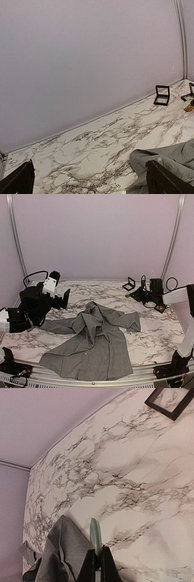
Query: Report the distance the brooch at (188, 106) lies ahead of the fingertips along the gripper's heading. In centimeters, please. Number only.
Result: 27.6
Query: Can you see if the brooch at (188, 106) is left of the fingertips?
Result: No.
